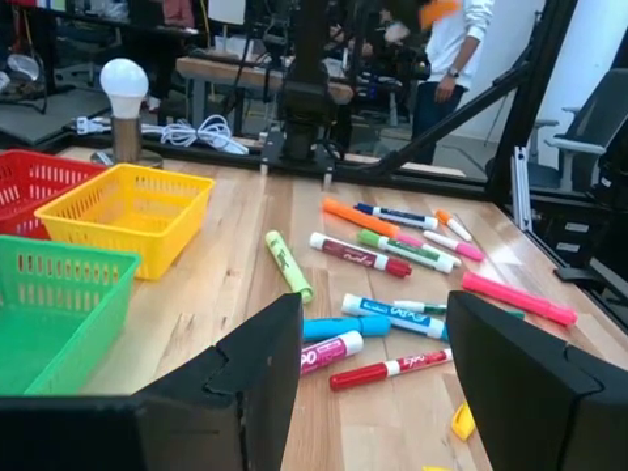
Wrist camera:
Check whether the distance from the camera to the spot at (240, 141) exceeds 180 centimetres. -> No.
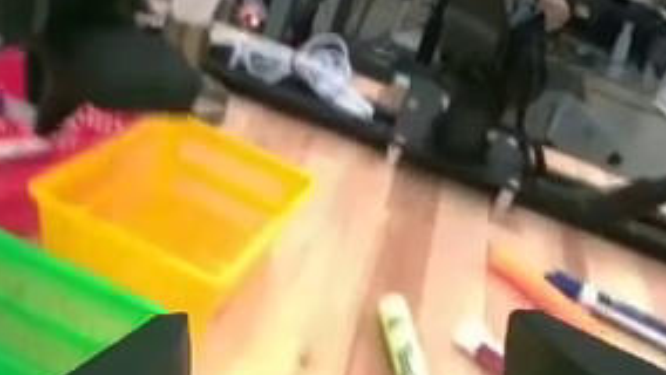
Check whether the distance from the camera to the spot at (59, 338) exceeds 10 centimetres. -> Yes.
